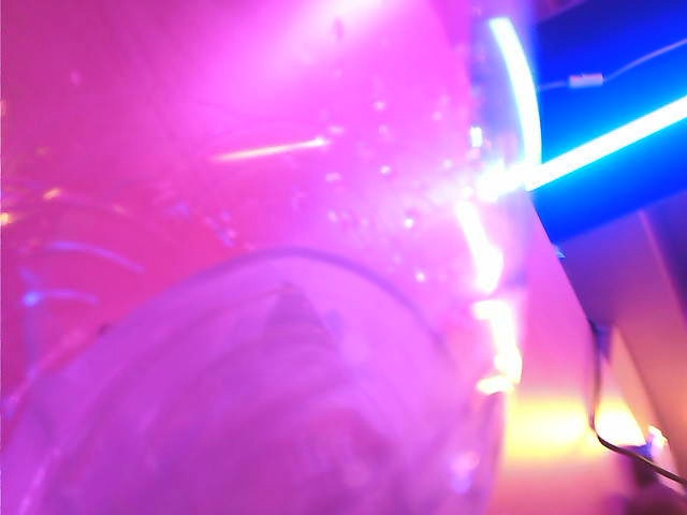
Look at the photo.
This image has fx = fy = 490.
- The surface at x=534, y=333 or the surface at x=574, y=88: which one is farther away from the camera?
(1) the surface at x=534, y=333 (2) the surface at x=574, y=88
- (2)
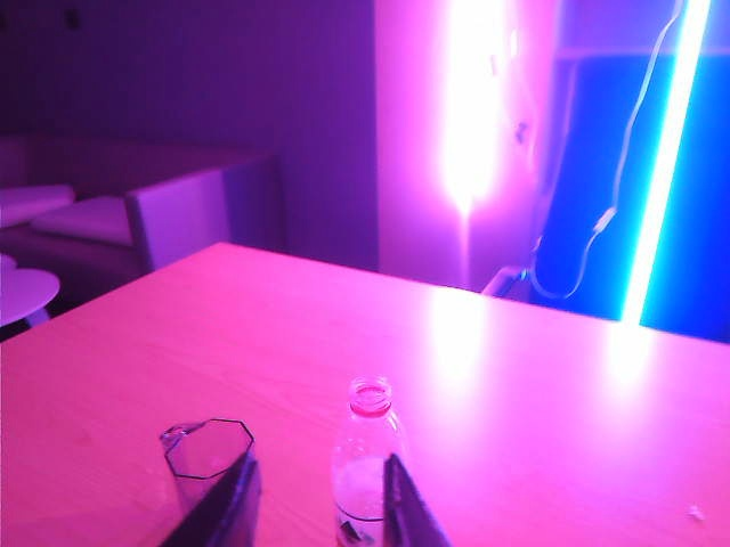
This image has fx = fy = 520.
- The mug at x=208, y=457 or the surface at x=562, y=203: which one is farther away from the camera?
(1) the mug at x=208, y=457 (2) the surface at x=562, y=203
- (2)
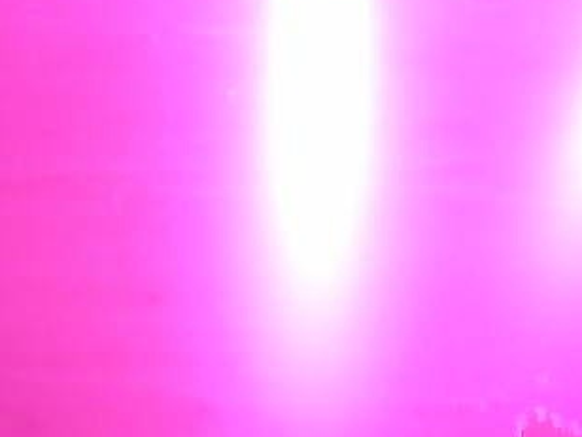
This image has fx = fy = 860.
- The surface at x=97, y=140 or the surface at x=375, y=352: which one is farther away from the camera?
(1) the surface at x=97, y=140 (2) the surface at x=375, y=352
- (1)
